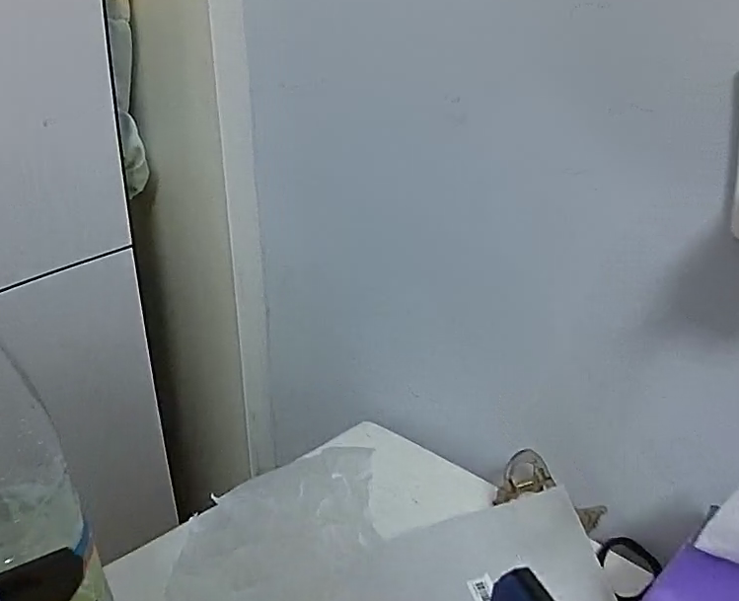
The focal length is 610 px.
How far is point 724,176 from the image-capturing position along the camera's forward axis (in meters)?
0.254

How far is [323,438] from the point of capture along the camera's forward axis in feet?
1.628

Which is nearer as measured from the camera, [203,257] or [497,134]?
[497,134]

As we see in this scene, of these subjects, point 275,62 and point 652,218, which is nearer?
point 652,218

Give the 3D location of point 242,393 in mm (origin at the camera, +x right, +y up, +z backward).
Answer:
(-108, -78, -504)

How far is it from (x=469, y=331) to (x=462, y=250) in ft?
0.167

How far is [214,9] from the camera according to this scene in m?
0.389

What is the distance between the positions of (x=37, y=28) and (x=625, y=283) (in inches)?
15.18

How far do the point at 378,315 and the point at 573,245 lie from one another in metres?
0.155

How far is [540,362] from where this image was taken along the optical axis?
0.351 metres

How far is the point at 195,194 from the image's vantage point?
18.10 inches

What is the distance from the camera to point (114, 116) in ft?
1.304

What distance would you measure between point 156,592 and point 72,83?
1.094 feet

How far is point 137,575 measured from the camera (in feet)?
0.955

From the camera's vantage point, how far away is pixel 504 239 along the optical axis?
13.60 inches

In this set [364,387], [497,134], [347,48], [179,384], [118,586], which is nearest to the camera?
[118,586]

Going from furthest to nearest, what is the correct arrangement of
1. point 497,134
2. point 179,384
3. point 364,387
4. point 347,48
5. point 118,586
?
point 179,384, point 364,387, point 347,48, point 497,134, point 118,586

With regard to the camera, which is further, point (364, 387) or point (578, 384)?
point (364, 387)

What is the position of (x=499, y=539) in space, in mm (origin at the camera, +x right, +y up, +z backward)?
(70, -117, -287)

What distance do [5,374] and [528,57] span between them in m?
0.287

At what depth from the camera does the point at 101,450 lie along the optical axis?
17.50 inches

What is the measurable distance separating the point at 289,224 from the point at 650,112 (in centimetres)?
27.2

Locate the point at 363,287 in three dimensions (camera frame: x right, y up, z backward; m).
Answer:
(-0.004, 0.009, -0.425)
